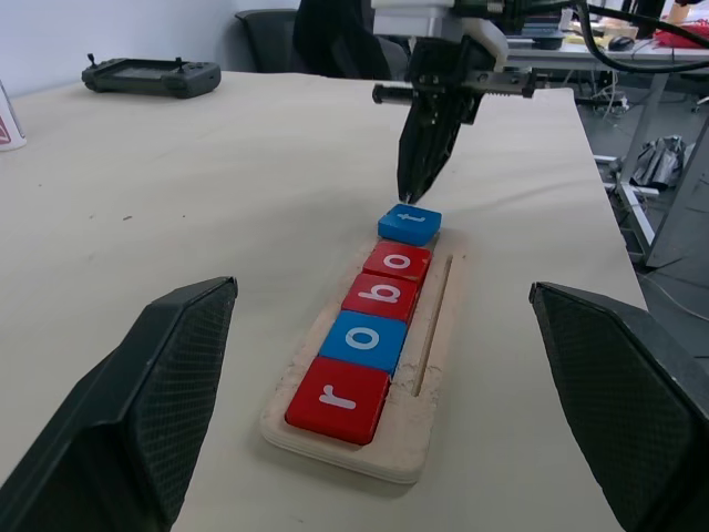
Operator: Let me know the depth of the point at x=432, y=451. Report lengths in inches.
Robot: About 5.8 inches.
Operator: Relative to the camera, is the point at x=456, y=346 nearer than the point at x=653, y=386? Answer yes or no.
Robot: No.
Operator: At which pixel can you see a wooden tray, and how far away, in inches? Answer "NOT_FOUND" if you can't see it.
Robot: x=434, y=366, 6.5 inches
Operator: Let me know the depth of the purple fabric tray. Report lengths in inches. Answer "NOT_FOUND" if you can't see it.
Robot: NOT_FOUND
